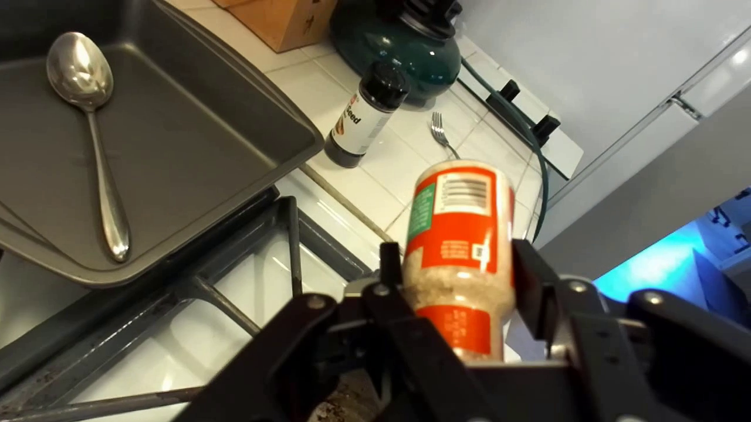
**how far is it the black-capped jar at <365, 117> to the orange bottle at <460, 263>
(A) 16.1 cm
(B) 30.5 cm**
(B)

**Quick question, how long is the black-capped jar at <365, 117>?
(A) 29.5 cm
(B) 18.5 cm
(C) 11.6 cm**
(C)

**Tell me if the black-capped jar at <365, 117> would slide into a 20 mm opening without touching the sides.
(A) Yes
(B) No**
(B)

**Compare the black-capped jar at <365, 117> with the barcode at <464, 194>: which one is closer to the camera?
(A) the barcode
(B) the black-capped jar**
(A)

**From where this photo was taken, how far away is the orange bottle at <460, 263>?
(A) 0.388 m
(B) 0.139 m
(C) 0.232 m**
(B)

